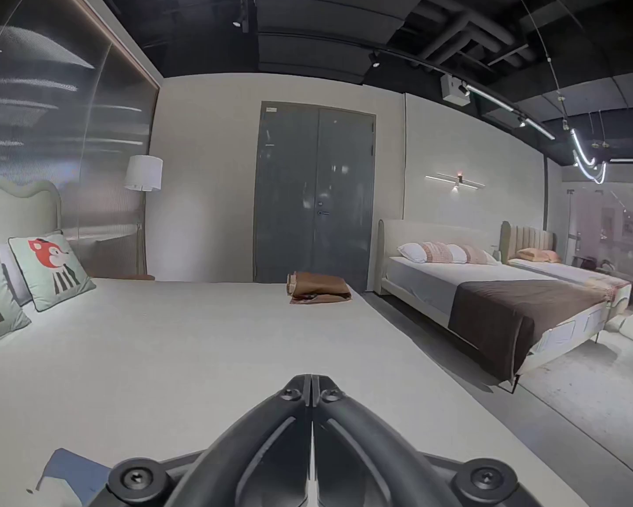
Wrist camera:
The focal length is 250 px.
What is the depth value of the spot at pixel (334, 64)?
2.484 meters
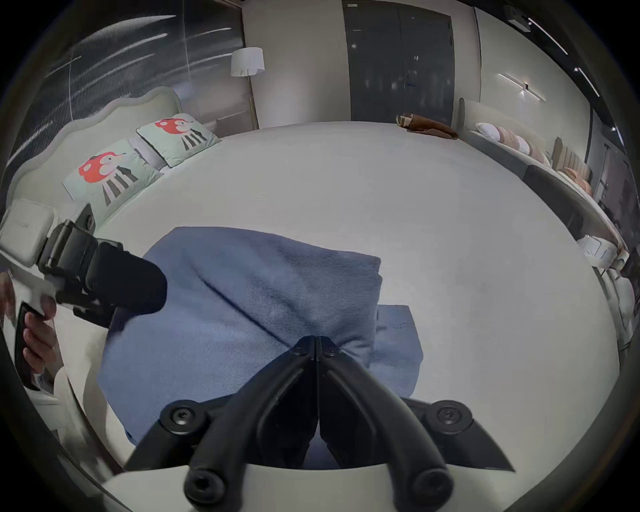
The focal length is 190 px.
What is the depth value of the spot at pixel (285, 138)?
0.653 meters
